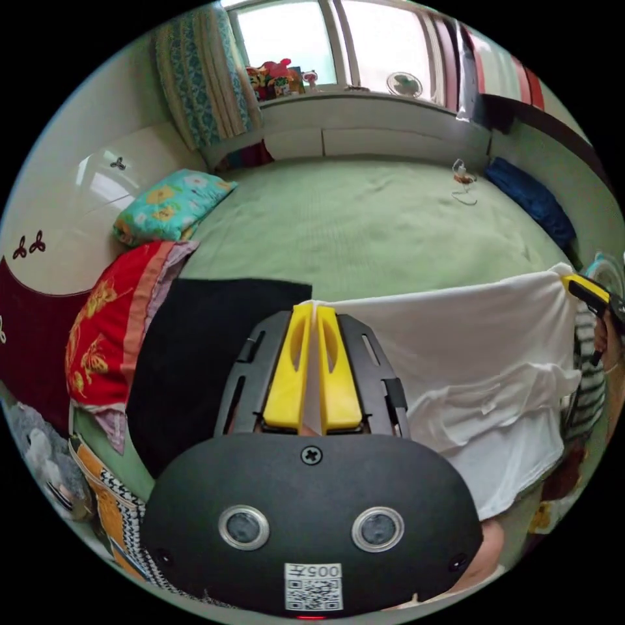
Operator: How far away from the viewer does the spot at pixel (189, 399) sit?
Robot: about 253 mm
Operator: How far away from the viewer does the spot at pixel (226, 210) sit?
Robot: about 755 mm
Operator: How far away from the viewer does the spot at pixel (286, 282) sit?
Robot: about 398 mm
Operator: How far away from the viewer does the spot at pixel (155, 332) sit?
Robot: about 291 mm
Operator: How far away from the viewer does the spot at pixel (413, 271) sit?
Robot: about 406 mm
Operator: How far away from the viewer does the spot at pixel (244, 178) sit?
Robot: about 1017 mm
